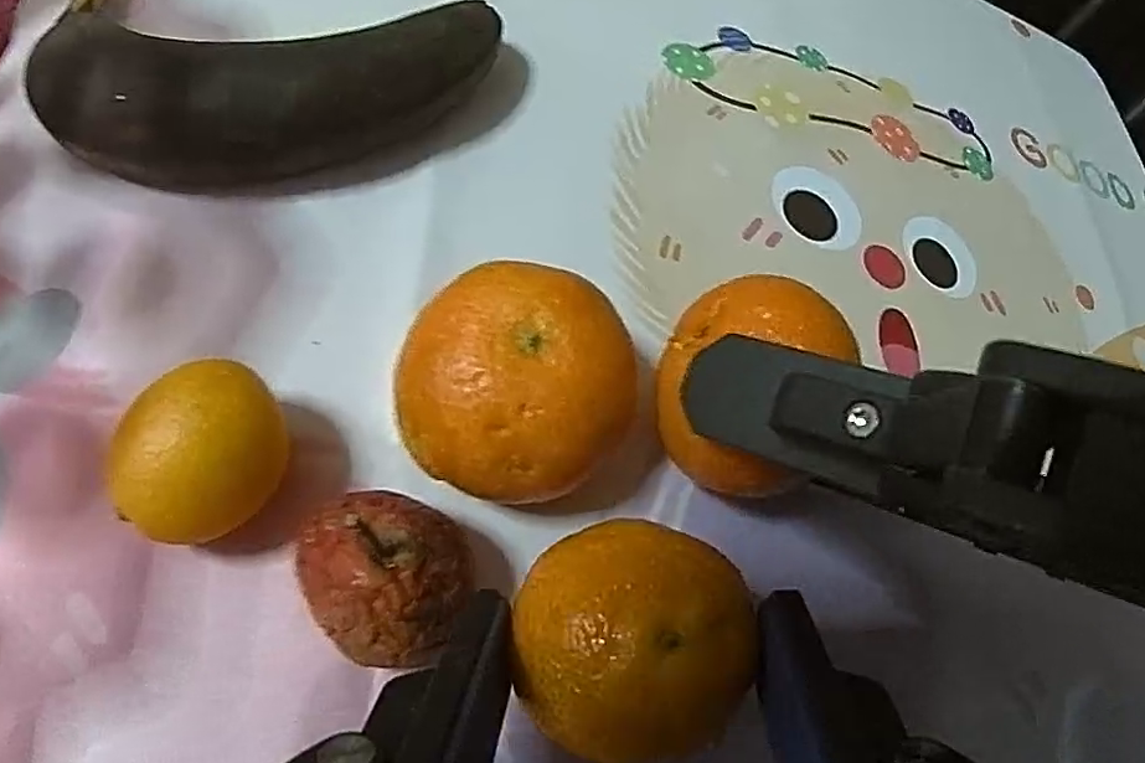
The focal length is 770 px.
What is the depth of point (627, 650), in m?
0.106
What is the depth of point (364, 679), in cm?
13.5
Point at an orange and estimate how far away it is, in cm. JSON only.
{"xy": [637, 623], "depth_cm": 10.7}
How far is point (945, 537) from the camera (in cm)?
18.6
